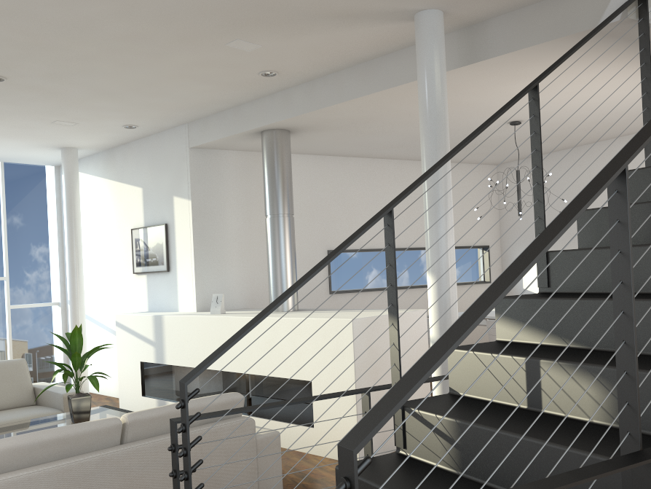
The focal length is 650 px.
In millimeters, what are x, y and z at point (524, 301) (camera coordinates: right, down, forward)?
(718, 205, 2319)

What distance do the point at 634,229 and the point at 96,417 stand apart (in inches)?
128

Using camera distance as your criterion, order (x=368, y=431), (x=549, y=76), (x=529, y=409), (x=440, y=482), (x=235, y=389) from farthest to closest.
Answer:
(x=235, y=389) → (x=549, y=76) → (x=529, y=409) → (x=440, y=482) → (x=368, y=431)

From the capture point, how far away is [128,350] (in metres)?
5.46

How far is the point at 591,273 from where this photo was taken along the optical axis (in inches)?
92.8

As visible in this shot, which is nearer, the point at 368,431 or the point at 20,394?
the point at 368,431

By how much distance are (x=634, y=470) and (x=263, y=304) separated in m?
4.43

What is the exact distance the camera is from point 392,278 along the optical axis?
2.17 m

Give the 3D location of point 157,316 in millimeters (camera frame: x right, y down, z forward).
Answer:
(-1341, 577, 5141)

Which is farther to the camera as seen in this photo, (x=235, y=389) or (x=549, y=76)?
(x=235, y=389)

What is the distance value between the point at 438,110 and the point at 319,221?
2.81 m

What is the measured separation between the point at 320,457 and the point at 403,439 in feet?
6.16

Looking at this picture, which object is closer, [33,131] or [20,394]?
[20,394]

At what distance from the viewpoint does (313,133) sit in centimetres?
505

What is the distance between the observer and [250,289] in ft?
18.2

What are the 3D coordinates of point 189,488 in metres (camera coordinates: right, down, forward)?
(-0.38, 0.68, 1.76)

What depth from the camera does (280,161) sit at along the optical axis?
4.82 m

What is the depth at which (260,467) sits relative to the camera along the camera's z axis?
3.08 m

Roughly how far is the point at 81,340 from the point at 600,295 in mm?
2965

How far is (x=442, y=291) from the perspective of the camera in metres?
3.20

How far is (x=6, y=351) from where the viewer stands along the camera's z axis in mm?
6552

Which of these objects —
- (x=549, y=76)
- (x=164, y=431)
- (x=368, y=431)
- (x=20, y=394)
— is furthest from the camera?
(x=20, y=394)

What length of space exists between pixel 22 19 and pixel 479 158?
460 cm
